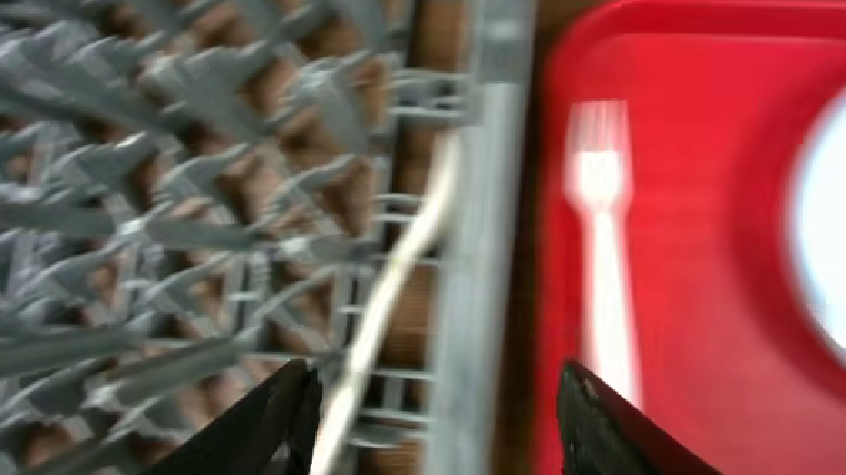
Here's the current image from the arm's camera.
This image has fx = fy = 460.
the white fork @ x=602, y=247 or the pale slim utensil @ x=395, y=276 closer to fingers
The pale slim utensil
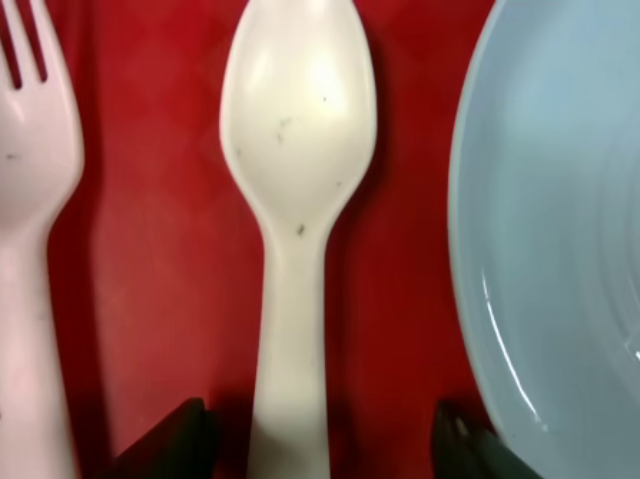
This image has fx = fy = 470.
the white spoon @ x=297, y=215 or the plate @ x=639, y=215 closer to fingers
The white spoon
